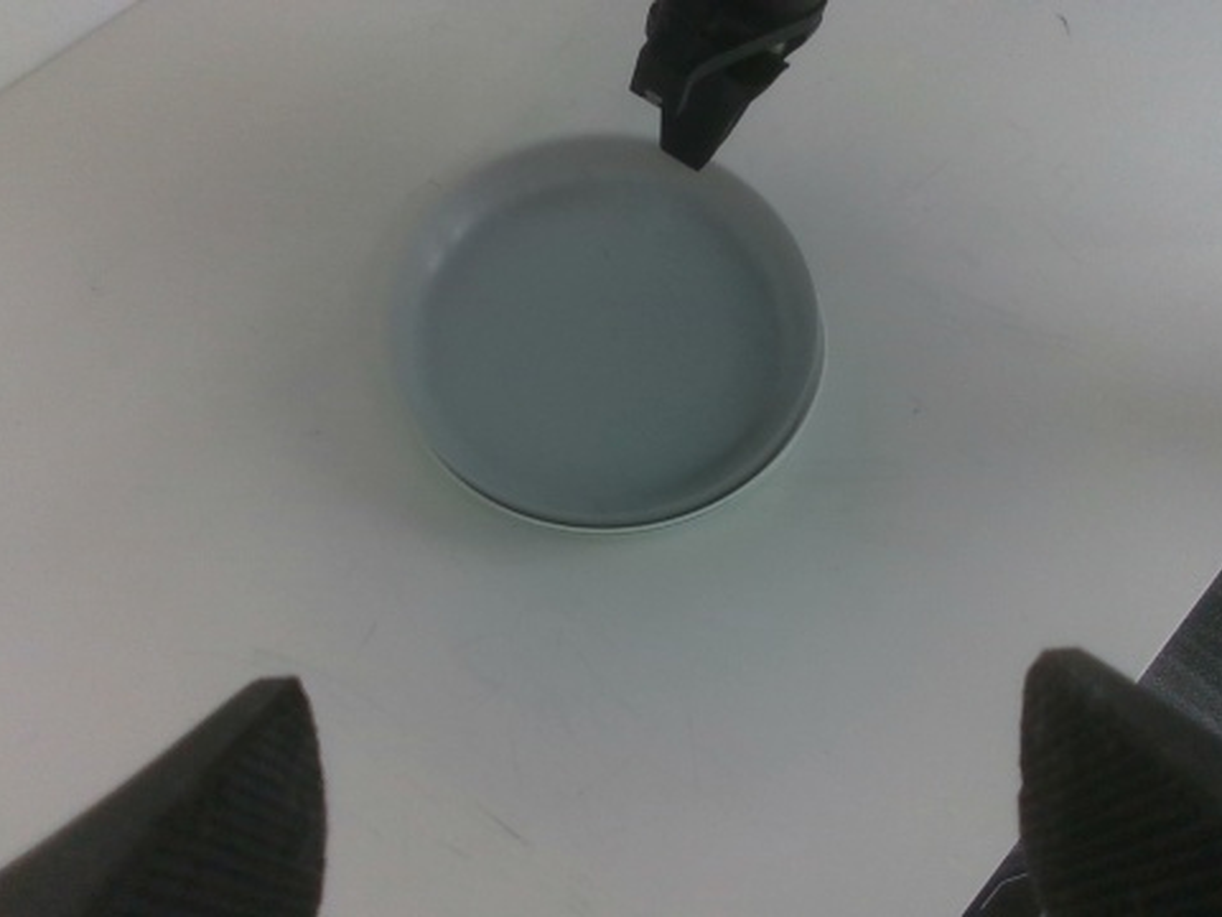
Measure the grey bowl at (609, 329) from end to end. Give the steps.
Actual size ≈ 19.0 cm
Edges: (395, 333), (821, 333)
Size in pixels = 821 - 395 = 426 px
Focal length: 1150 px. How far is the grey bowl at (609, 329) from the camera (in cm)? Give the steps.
Distance from the camera = focal length * actual size / size in pixels = 1150 * 19.0 / 426 = 51.3 cm
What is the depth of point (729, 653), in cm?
46.3
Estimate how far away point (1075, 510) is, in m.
0.486
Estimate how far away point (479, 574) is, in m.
0.483
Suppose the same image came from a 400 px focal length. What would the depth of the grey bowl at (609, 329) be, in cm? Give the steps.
Distance from the camera = focal length * actual size / size in pixels = 400 * 19.0 / 426 = 17.8 cm
